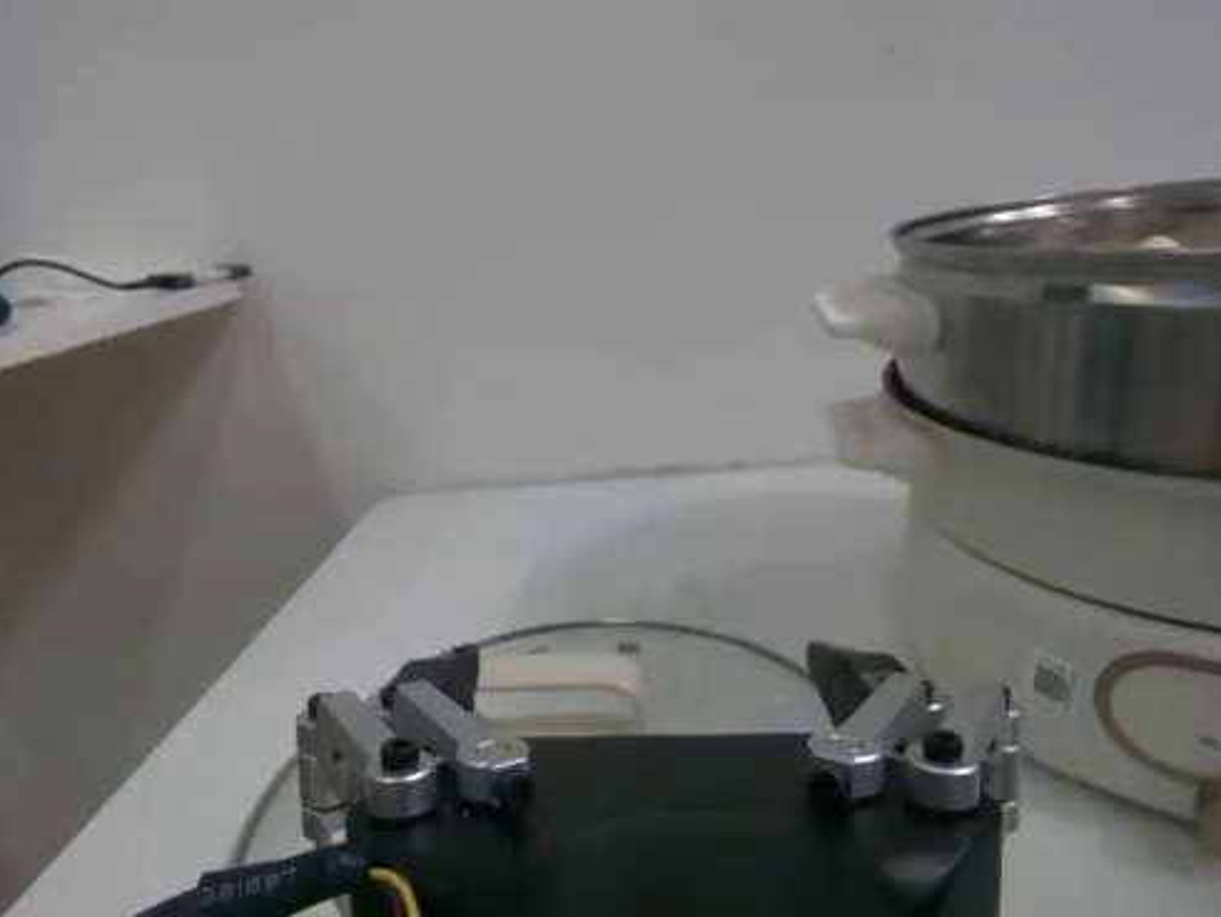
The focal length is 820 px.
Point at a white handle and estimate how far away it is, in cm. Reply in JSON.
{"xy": [875, 310], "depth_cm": 34.8}
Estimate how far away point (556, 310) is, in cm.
69.8
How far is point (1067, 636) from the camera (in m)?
0.313
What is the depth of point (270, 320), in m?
0.723
